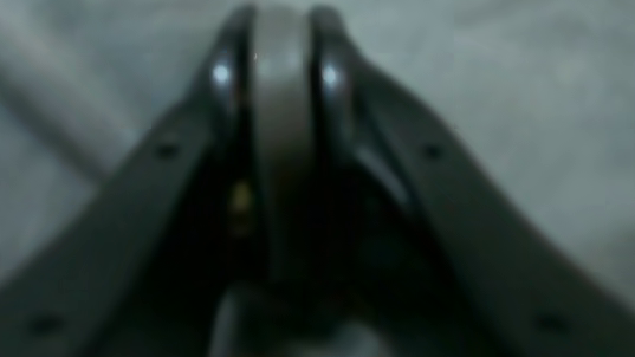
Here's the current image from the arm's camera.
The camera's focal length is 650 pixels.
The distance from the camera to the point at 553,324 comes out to six centimetres.
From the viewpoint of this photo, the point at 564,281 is seven centimetres away.
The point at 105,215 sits seven centimetres from the camera.
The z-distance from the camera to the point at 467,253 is seven centimetres.
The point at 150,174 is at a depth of eight centimetres.
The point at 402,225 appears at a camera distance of eight centimetres.
